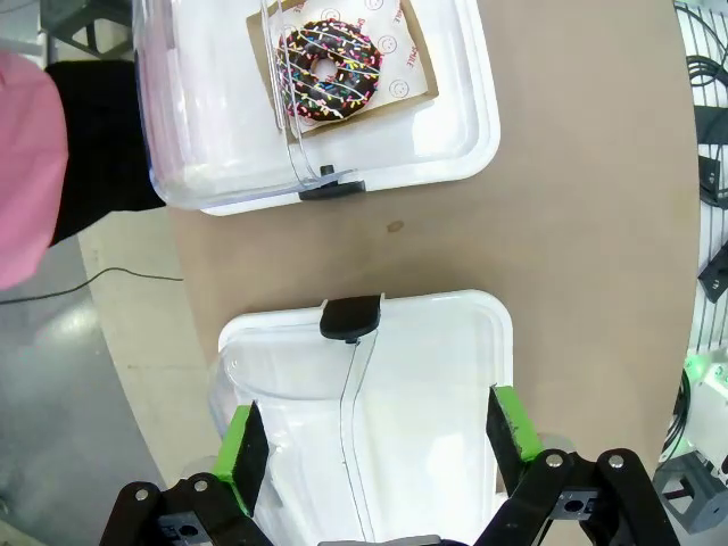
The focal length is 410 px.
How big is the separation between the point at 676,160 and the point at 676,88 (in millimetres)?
82

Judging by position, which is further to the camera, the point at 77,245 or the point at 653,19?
the point at 77,245

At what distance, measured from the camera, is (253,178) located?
1.238ft

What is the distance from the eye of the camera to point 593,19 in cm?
31.1

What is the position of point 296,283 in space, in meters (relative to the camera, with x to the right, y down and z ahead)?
(-0.069, 0.006, 0.420)

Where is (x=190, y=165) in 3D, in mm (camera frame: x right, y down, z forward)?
(-175, -114, 381)

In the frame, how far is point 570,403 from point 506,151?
0.298 meters

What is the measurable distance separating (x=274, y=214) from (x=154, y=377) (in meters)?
1.518

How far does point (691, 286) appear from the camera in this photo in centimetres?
37.7

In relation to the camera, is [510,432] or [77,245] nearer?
[510,432]

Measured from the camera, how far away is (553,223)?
37.7 cm

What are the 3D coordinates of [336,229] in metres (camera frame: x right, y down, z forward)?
(-0.026, -0.048, 0.400)

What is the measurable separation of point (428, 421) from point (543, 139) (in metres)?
0.326

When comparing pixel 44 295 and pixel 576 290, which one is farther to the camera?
pixel 44 295

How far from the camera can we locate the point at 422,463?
46.6 centimetres

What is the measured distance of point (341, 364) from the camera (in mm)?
435

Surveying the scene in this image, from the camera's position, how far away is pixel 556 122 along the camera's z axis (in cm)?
34.9

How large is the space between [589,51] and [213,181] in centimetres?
40.1

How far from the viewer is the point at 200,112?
1.208ft

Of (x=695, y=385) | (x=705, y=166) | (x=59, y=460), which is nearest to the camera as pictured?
(x=705, y=166)

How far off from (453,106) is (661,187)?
0.245 meters

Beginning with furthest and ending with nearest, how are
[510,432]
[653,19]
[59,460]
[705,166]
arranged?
1. [59,460]
2. [705,166]
3. [653,19]
4. [510,432]

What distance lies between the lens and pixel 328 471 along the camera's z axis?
1.583 feet
